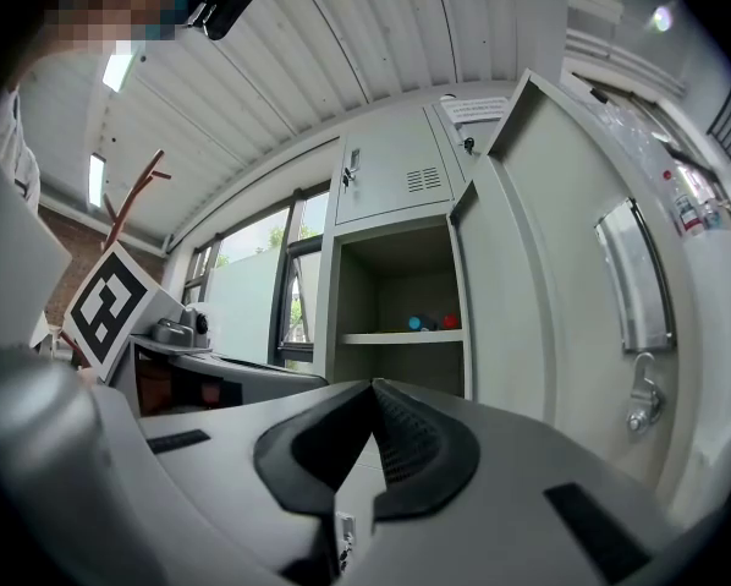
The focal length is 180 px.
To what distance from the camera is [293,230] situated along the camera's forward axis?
1550 mm

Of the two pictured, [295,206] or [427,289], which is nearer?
[427,289]

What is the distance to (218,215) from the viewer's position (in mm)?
1931

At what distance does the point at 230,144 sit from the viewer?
130.3cm

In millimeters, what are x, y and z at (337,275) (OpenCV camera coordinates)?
(-59, -37, 395)

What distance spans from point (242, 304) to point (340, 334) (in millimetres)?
1757

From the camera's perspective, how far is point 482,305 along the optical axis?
0.780 ft

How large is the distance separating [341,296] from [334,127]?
151.5 cm

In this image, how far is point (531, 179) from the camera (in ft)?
0.395

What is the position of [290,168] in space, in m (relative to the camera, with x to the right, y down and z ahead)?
(-0.687, -1.118, 1.414)

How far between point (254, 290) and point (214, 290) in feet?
3.079

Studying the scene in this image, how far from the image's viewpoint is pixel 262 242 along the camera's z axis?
1833 mm

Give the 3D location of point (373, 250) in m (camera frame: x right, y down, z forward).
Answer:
(0.021, -0.117, 0.496)

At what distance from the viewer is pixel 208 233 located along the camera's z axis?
7.410 ft

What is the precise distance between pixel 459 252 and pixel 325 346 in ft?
0.951

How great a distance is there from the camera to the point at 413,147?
1.241ft

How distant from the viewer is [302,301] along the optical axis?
1.507 metres

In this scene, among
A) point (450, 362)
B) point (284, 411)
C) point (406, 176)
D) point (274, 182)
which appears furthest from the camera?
point (274, 182)

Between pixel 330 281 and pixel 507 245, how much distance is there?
1.011 feet

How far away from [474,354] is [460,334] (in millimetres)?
36

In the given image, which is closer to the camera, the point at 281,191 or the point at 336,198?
the point at 336,198

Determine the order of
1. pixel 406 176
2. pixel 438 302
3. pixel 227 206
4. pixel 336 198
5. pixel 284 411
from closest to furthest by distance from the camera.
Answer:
pixel 284 411 → pixel 406 176 → pixel 336 198 → pixel 438 302 → pixel 227 206

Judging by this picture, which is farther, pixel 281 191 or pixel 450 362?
pixel 281 191
